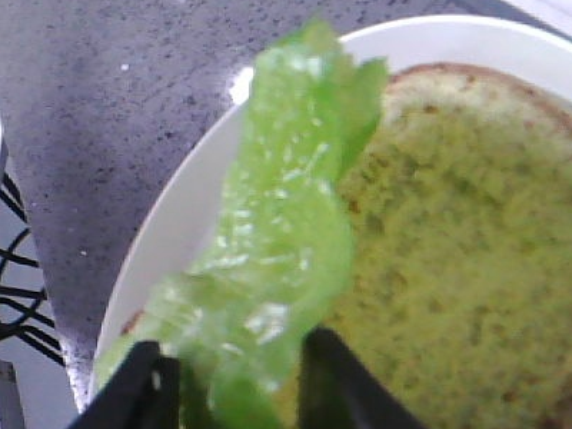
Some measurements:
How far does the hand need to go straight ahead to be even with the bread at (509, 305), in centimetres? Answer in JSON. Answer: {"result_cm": 2.6}
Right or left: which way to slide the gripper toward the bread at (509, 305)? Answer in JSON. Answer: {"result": "right"}
